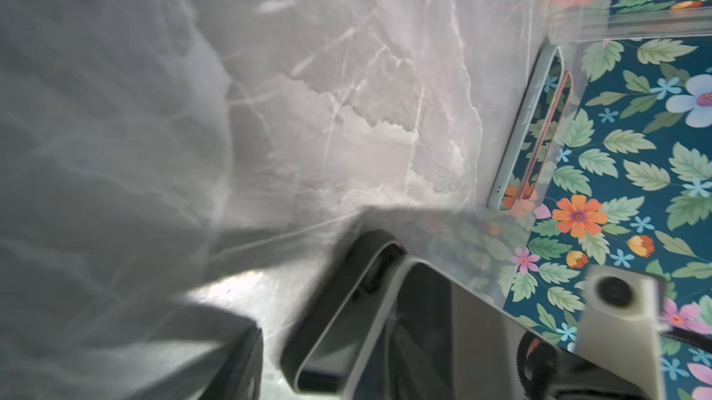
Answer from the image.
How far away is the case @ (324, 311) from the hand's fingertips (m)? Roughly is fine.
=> 0.02
